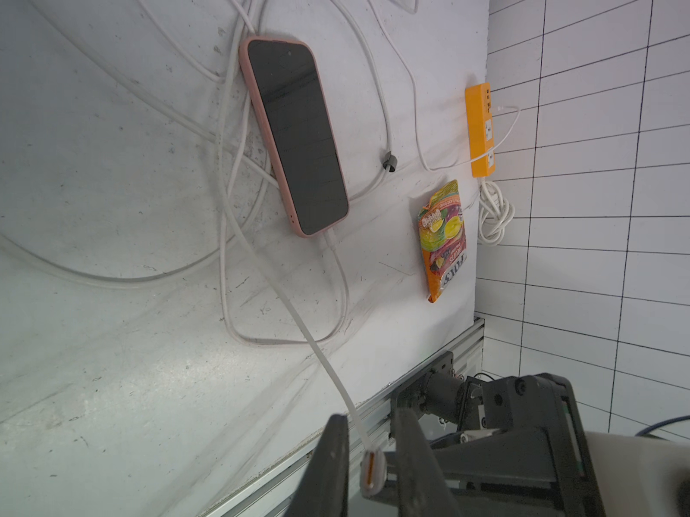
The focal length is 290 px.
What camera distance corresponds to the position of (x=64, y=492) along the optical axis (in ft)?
0.570

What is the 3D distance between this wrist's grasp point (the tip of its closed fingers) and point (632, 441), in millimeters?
145

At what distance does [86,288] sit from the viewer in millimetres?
172

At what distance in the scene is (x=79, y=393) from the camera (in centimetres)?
17.4

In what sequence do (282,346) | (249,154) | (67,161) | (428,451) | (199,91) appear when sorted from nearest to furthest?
(428,451) < (67,161) < (199,91) < (249,154) < (282,346)

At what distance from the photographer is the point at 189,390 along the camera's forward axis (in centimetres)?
21.9

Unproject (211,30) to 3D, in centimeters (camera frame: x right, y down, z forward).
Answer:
(-9.4, -15.1, 21.0)

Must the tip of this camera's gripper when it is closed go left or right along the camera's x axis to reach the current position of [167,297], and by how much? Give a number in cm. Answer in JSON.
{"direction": "left", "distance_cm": 12.5}

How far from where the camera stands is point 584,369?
55.4 cm

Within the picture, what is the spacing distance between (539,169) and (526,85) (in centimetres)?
16.7

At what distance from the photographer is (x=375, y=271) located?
37.6cm

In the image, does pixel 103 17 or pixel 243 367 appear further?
pixel 243 367

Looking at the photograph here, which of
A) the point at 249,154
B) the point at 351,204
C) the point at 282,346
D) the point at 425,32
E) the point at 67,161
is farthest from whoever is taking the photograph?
the point at 425,32

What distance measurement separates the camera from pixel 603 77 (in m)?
0.510

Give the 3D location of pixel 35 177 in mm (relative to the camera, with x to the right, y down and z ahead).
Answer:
(-157, -39, 155)

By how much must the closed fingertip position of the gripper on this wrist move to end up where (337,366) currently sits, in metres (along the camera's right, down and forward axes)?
(-0.013, 0.066, 0.241)

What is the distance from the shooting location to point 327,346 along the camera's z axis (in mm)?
323

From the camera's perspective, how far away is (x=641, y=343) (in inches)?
19.42

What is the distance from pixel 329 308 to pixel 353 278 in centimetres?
4.7

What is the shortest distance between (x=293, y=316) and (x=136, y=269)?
134mm

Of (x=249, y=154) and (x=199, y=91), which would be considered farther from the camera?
(x=249, y=154)

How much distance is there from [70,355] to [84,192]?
86 mm

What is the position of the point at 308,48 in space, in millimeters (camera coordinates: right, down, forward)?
(-31, -172, 255)

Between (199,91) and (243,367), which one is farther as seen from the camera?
(243,367)

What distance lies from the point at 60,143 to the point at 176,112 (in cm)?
6.2

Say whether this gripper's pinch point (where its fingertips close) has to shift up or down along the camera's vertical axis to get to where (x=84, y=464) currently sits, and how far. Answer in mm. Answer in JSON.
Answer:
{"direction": "down", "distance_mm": 63}

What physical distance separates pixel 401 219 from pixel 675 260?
18.88 inches
